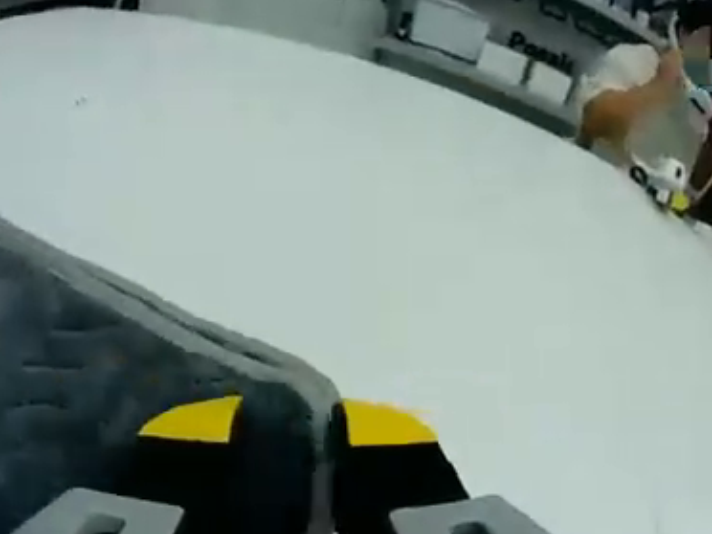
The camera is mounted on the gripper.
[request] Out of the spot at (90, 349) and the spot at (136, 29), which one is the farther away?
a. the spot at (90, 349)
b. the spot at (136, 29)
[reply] b
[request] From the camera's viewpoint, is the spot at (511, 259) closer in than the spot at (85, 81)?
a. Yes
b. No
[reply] a
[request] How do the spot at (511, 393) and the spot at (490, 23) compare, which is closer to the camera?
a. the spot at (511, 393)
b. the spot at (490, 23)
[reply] a
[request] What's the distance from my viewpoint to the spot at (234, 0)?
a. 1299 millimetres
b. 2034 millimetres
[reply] b
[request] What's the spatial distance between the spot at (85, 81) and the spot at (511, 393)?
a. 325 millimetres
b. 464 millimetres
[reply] b
